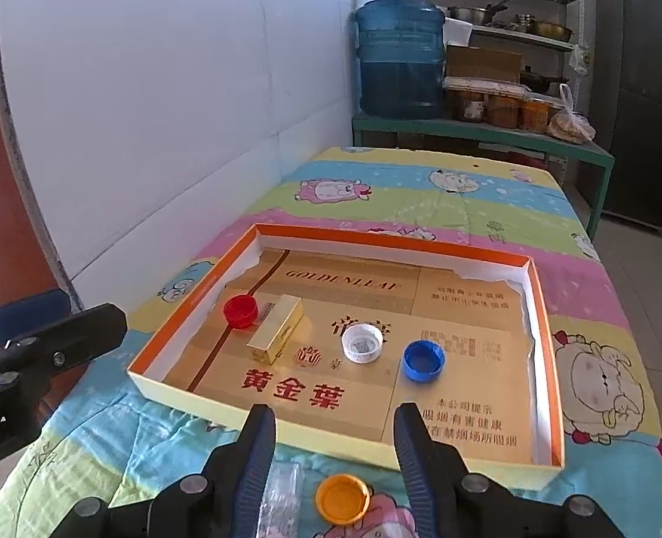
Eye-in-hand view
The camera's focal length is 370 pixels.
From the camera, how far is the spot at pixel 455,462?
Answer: 81 mm.
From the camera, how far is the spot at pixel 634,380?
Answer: 227 mm.
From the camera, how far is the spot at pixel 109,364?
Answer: 283 mm.
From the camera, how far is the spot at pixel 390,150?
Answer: 758 mm.
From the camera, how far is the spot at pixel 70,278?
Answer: 267 mm.
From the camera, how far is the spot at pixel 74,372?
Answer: 270 mm.
